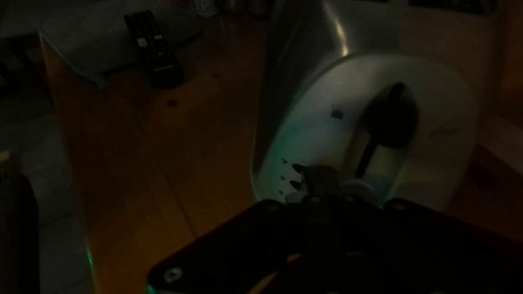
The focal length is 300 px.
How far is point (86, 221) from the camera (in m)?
0.274
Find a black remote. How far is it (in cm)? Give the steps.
Location: (164, 72)
Edges: (140, 55), (166, 42)
Size in pixels = √((166 − 140)² + (55 − 42)²) = 29 px
True size ≈ 4.1 cm
Distance = focal length × true size / size in pixels = 300 × 4.1 / 29 = 42.4 cm
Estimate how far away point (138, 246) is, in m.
0.260
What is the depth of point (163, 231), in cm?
26.9
